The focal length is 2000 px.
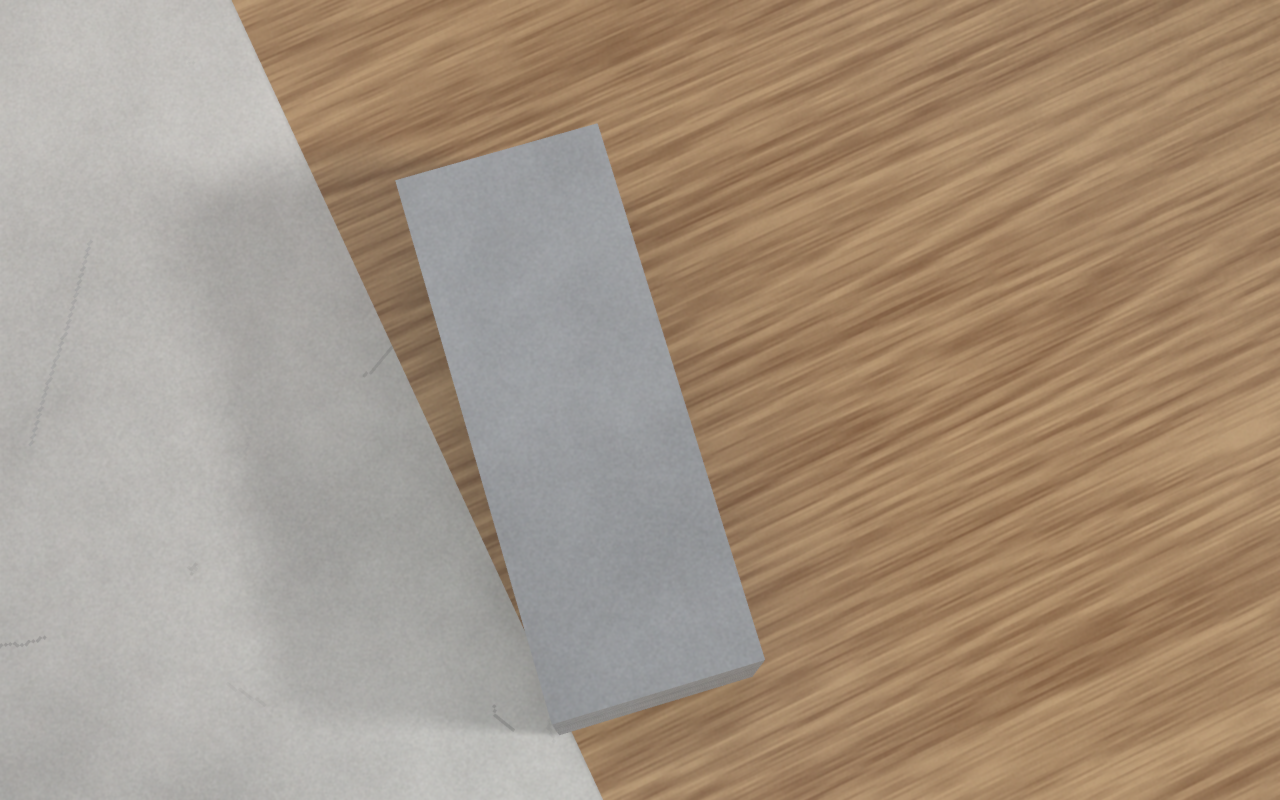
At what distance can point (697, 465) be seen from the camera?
0.35 metres

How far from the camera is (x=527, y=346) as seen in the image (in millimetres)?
358

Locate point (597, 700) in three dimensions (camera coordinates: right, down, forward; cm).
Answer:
(-0.7, 5.2, 34.5)

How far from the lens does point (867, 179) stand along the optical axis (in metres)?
0.40

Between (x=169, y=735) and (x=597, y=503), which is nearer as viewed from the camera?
(x=597, y=503)

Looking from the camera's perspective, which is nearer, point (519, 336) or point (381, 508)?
point (519, 336)

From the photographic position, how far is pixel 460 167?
0.37 meters

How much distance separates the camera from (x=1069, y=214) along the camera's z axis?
403 mm

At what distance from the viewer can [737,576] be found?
0.35m

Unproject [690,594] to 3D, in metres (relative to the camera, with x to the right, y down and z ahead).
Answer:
(0.009, 0.034, 0.349)

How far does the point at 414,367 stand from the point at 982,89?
129 mm

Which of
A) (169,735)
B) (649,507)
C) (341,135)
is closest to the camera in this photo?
(649,507)

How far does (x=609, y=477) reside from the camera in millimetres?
353

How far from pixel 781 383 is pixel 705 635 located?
6.7 cm

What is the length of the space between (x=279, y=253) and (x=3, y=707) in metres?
0.10

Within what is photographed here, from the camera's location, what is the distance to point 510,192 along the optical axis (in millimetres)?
365

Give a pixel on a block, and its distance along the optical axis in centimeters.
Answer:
[579,430], 35.5 centimeters

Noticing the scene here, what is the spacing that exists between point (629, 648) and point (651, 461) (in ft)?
0.11
